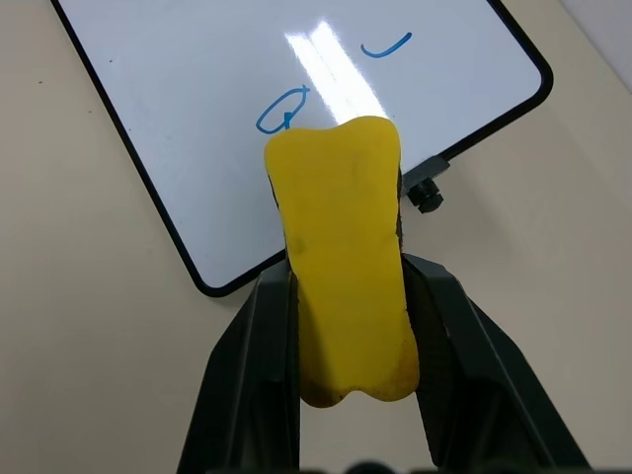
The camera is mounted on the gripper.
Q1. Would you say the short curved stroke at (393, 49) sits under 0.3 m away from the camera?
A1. yes

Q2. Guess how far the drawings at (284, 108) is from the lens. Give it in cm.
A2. 19.5 cm

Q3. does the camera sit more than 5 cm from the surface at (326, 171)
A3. yes

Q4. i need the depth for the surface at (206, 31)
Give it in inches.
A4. 8.1 in

